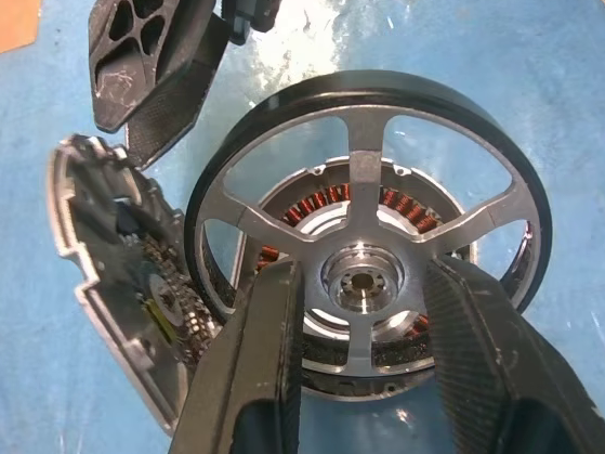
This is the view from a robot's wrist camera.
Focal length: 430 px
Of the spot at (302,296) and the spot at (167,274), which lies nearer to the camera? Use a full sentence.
Comparing the spot at (302,296) and the spot at (167,274), the smaller distance from the camera belongs to the spot at (302,296).

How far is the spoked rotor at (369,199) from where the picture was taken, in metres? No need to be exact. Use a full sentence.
Seen from the camera, the spoked rotor at (369,199) lies at a depth of 0.09 meters.

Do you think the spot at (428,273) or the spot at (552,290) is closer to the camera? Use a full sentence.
When the spot at (428,273) and the spot at (552,290) are compared by distance to the camera, the closer is the spot at (428,273).

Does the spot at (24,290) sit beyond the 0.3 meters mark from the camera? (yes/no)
No

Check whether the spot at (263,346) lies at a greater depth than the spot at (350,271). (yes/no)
No

